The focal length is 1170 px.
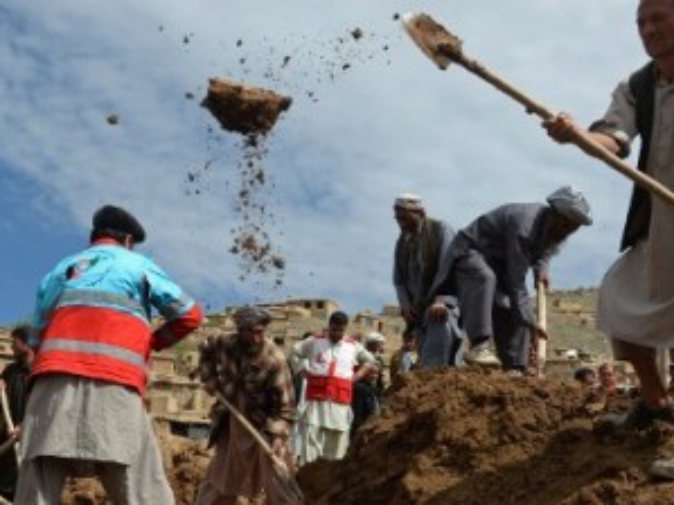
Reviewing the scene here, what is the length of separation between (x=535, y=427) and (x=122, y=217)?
226 centimetres

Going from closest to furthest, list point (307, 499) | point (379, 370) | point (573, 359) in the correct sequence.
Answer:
point (307, 499) < point (379, 370) < point (573, 359)

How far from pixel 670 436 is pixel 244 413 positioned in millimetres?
3505

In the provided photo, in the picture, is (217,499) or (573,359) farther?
(573,359)

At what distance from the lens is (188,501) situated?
37.1 ft

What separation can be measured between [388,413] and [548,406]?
0.94 m

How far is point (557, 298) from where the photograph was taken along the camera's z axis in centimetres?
6578

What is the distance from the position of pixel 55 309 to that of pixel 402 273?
4217mm

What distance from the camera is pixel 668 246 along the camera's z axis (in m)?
4.68

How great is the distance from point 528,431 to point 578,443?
47 cm

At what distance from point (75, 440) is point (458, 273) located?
407 cm

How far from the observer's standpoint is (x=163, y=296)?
474cm

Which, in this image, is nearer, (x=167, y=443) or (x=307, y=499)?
(x=307, y=499)

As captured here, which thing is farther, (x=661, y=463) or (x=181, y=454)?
(x=181, y=454)

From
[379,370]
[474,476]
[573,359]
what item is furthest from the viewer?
[573,359]

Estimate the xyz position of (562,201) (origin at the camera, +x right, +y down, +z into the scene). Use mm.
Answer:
(1410, -314, 7631)

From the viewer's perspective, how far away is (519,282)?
7.94 metres

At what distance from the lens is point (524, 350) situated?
8192 mm

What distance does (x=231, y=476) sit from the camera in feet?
25.8

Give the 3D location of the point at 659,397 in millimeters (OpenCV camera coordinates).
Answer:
(1340, 613, 5068)

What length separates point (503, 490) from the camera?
511 cm

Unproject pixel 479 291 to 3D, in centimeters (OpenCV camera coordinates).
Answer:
(93, 26, 790)

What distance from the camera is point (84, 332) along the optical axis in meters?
4.56
